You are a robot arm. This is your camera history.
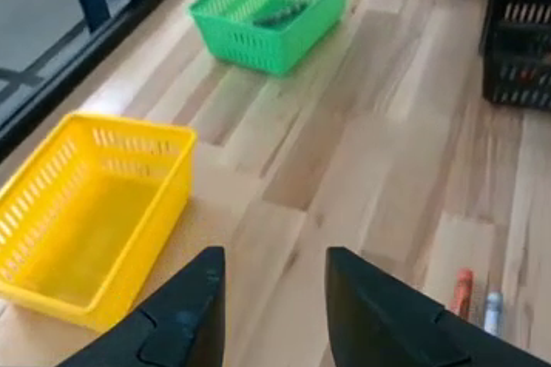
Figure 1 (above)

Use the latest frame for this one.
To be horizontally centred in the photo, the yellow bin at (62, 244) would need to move right.
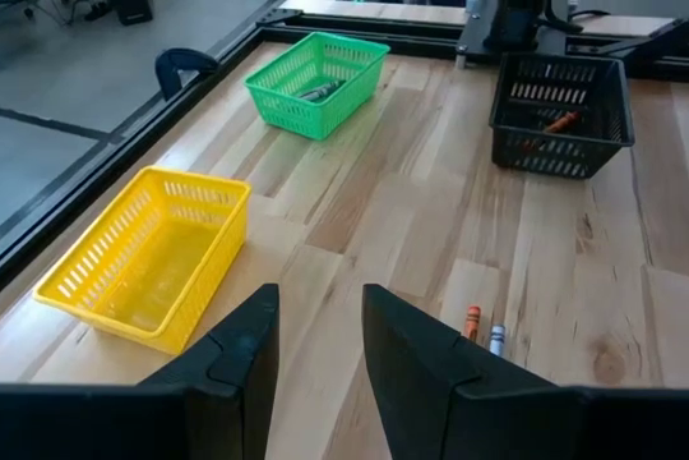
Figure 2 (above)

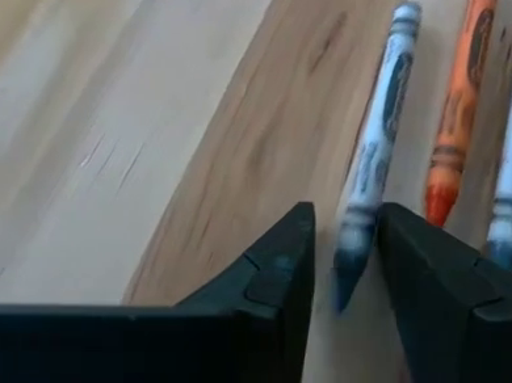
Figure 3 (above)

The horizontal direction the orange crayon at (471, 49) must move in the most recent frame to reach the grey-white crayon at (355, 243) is left.
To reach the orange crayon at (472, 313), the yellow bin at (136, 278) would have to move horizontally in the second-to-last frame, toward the right.
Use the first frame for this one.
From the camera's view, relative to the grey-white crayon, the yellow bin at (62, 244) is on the left.
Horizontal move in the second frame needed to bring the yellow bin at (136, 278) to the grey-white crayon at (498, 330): right.
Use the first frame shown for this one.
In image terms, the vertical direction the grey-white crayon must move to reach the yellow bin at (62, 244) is up.
